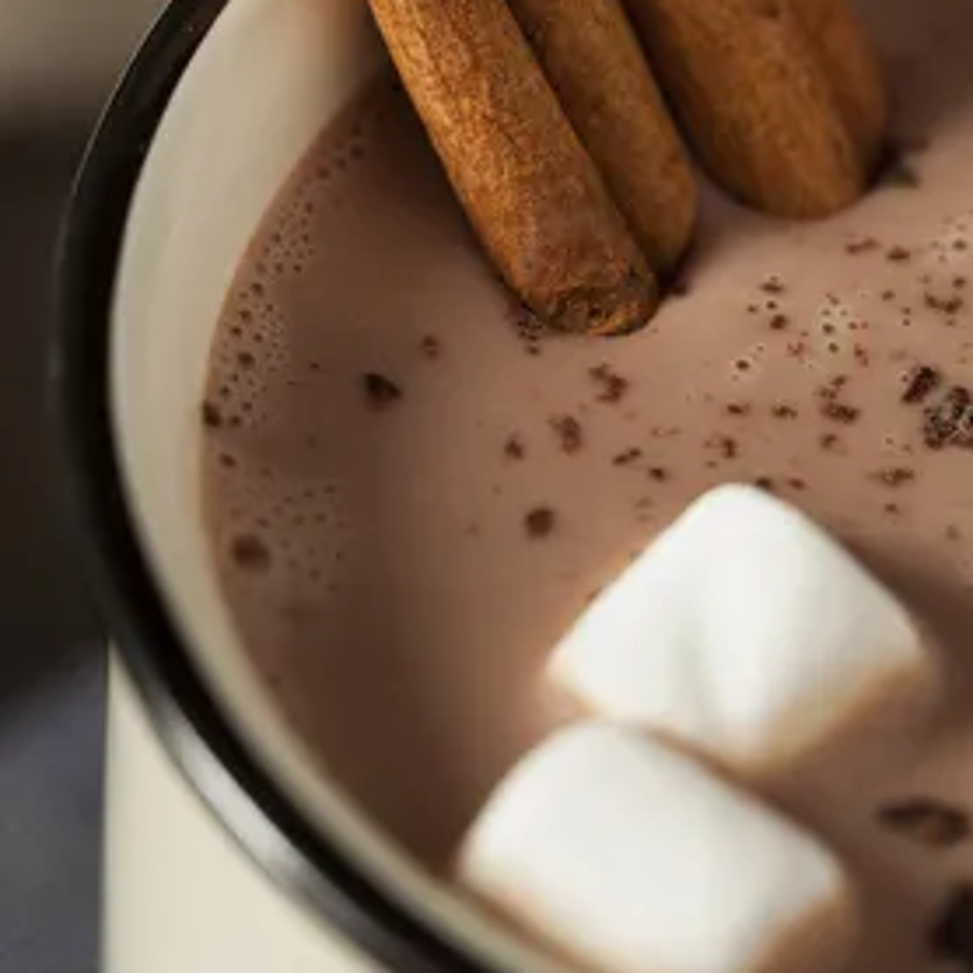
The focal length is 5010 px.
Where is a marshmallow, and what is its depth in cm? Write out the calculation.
Pixel: (663, 876)
Edges: (491, 796), (841, 960)
Size in the image = sqrt((841 - 491)^2 + (960 - 796)^2) = 387 px
True size ≈ 1.7 cm
Distance from the camera = focal length * true size / size in the image = 5010 * 1.7 / 387 = 22.0 cm
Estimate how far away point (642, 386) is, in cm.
24.7
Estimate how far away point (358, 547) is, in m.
0.237
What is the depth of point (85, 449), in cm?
22.1
